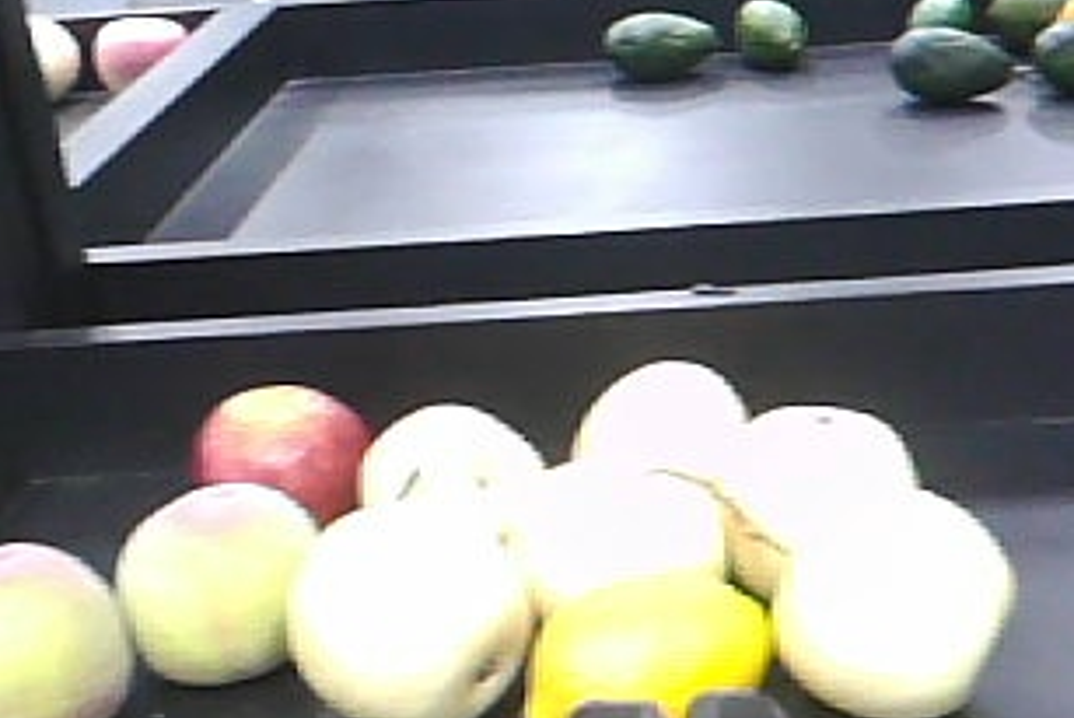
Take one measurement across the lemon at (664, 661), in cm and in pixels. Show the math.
Physical span: about 8.1 cm
Edges: (532, 651), (765, 670)
Span in the image = sqrt((765 - 532)^2 + (670 - 651)^2) = 234 px
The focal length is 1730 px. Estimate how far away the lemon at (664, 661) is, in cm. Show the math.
Distance = focal length * physical span / span in the image = 1730 * 8.1 / 234 = 59.9 cm
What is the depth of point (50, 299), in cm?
88.8
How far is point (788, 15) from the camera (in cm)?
150.8
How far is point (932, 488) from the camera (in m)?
0.780
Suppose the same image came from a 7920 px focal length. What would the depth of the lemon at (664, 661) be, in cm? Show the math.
Distance = focal length * physical span / span in the image = 7920 * 8.1 / 234 = 274.2 cm
